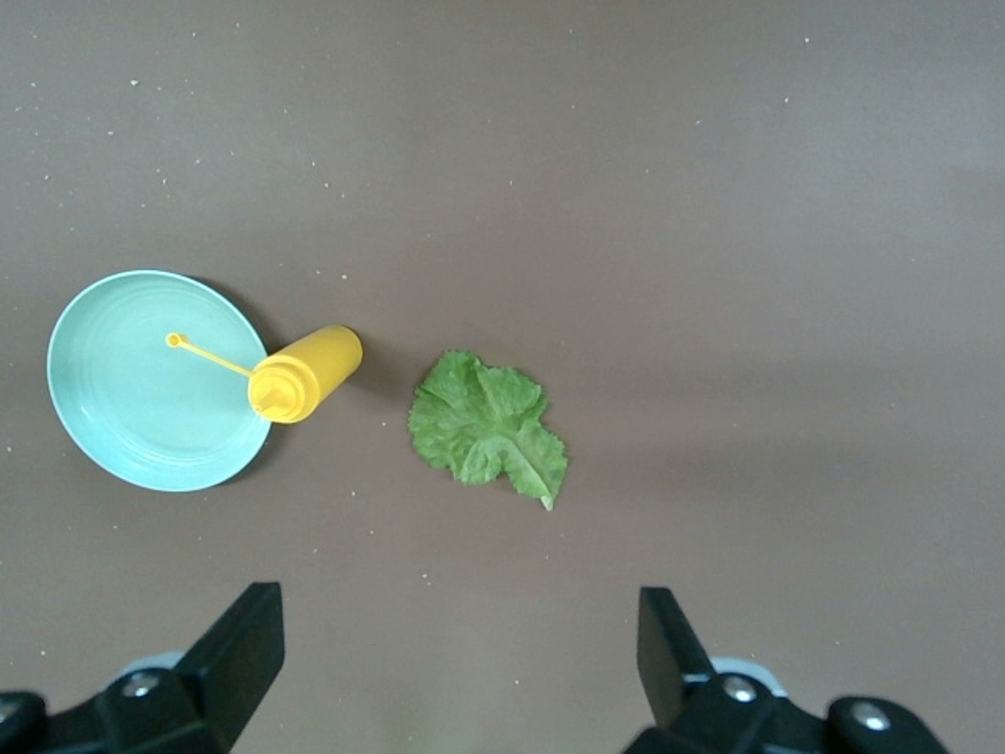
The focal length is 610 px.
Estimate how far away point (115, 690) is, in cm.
10.3
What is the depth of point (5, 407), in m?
0.558
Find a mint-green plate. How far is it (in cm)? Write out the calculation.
Position in the image: (162, 417)
Edges: (150, 271), (164, 491)
Size in the image = sqrt((164 - 150)^2 + (491 - 271)^2) = 220 px
Physical size ≈ 19.8 cm
Distance = focal length * physical size / size in the image = 610 * 19.8 / 220 = 54.9 cm
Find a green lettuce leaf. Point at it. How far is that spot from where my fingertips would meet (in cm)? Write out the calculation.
Where the fingertips would meet: at (466, 601), depth ≈ 16.4 cm
Green lettuce leaf: at (476, 428), depth ≈ 54.8 cm
Ahead = object depth - fingertip depth = 54.8 - 16.4 = 38.4 cm
Right of the fingertips ≈ -1.6 cm
Down from the fingertips ≈ -1.7 cm
Total distance = sqrt(ahead^2 + right^2 + down^2) = sqrt(38.4^2 + (-1.6)^2 + (-1.7)^2) = 38.5 cm
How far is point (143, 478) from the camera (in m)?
0.550
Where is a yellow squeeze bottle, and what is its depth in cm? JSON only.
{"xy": [291, 384], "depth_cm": 39.5}
